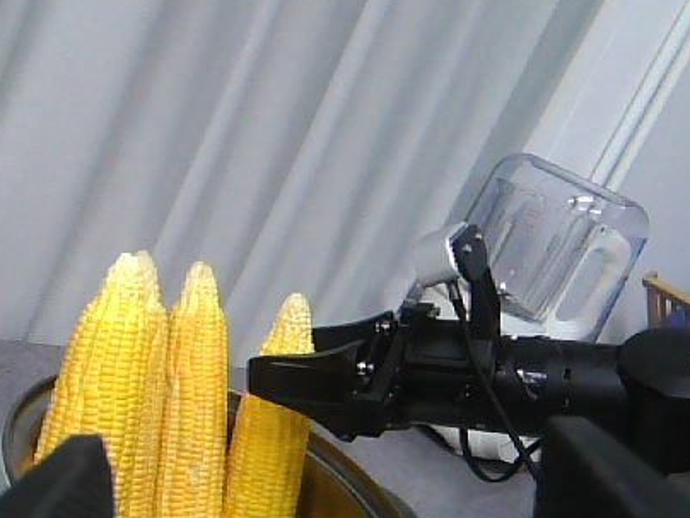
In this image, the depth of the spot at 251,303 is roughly 37 inches.
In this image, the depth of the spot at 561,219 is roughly 41 inches.
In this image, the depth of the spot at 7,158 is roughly 28 inches.
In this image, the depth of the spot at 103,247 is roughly 33 inches.
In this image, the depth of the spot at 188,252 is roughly 35 inches.
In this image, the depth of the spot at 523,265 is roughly 42 inches.
